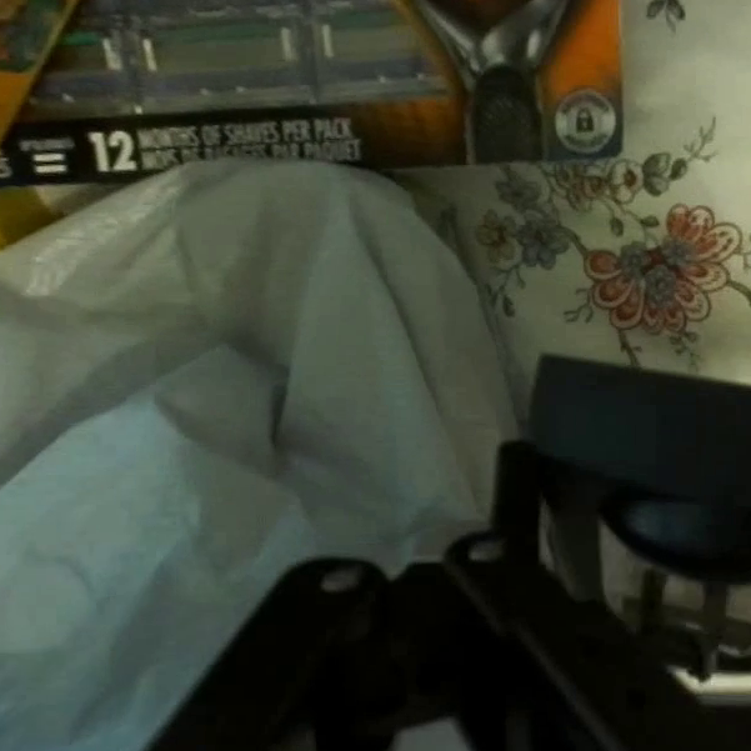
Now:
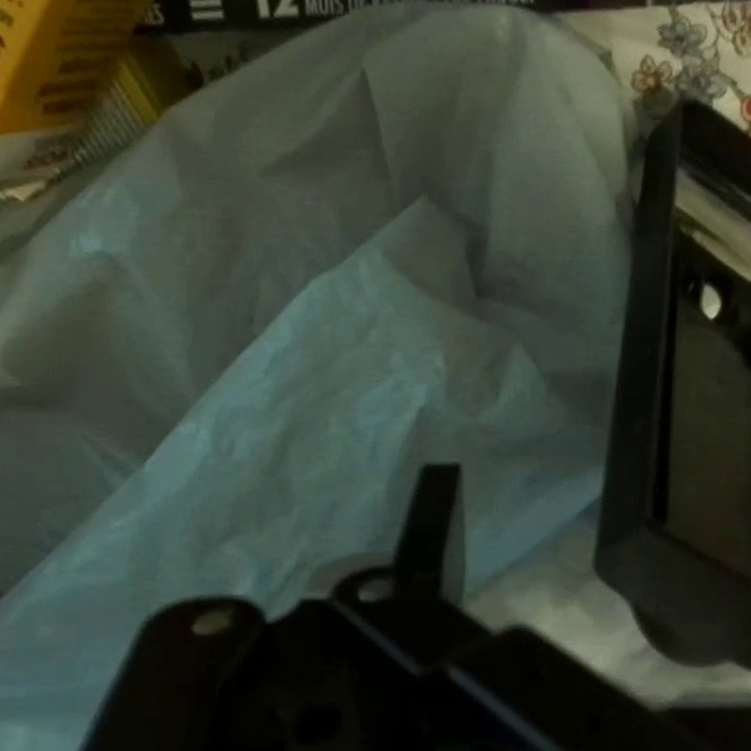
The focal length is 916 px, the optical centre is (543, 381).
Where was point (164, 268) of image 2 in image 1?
out of view
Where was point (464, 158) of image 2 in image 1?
[276, 309]
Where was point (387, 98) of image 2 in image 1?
[203, 250]
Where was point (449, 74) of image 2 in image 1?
[264, 228]
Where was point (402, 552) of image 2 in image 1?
on the gripper
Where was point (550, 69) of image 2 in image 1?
[362, 224]
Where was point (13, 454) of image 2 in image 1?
out of view
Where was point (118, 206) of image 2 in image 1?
out of view
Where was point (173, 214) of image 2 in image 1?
out of view
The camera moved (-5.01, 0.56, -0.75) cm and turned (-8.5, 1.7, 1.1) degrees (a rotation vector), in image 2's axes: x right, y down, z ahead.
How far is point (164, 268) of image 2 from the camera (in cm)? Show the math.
Same point in image 1: out of view, so can't triangulate
Depth ≈ 20.8 cm
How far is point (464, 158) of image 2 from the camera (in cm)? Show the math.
Same point in image 1: (276, 309)
Lens distortion: small
Without the rotation = (276, 309) rotated by (8.5, -1.7, -1.1) degrees = (237, 174)
Disparity in x = 237 - 464 = -227 px
Pixels from centre = 237 - 543 = -306 px
Depth = (focal length * move right - pixels from centre * move ahead) / disparity = (916 * (-5.01) - (-306) * (-0.75)) / (-227) = (-4589.16 - 229.5) / (-227) = -4818.66 / (-227) = 21.2 cm
